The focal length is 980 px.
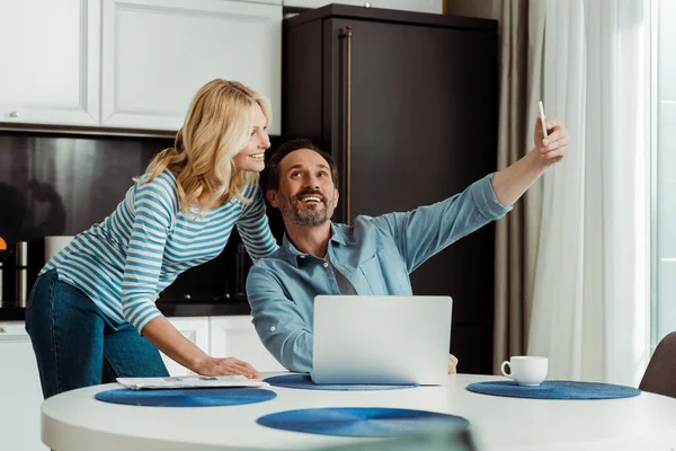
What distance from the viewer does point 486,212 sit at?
2.31 m

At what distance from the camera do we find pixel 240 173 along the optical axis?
2287mm

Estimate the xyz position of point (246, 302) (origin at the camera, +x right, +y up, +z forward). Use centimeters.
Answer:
(-34, -29, 362)

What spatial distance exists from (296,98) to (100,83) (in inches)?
28.9

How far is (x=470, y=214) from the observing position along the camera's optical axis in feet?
7.71

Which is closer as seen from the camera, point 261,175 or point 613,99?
point 613,99

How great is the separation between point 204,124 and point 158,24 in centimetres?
154

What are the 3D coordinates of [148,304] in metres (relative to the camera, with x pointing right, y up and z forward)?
(-0.39, -0.16, 1.99)

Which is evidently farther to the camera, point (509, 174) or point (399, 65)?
point (399, 65)

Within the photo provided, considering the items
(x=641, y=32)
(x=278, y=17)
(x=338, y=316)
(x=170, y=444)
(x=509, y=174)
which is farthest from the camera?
(x=278, y=17)

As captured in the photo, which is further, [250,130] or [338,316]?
[250,130]

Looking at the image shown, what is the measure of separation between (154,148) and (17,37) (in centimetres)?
75

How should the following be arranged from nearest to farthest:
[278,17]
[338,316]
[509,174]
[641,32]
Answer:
[338,316], [509,174], [641,32], [278,17]

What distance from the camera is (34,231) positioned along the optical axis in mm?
3789

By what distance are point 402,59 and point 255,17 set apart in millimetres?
591

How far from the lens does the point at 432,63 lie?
3715 mm

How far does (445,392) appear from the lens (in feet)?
5.27

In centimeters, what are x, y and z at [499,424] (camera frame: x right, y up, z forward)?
(21, -26, 129)

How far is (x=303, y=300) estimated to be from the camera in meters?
2.21

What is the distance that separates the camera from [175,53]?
143 inches

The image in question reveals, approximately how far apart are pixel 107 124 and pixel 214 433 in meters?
2.53

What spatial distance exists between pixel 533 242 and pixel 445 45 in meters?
0.83

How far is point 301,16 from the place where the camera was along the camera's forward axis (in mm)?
3713
